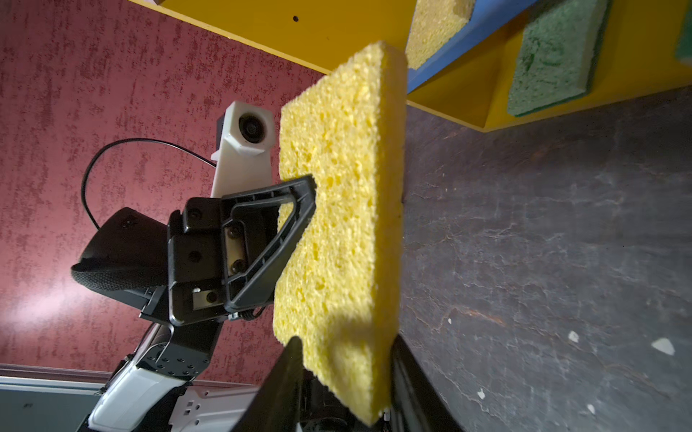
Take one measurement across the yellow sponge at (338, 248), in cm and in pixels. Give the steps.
Actual size ≈ 12.2 cm
Edge pixels: (334, 392), (345, 63)
Size in pixels = √((345 - 334)² + (392 - 63)²) = 329 px
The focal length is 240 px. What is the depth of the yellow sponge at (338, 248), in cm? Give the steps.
Distance = focal length · actual size / size in pixels = 240 · 12.2 / 329 = 8.9 cm
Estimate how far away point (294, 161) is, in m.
0.128
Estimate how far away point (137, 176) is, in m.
0.580
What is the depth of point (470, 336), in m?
0.287
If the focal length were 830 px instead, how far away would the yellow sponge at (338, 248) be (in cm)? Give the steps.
Distance = focal length · actual size / size in pixels = 830 · 12.2 / 329 = 30.8 cm
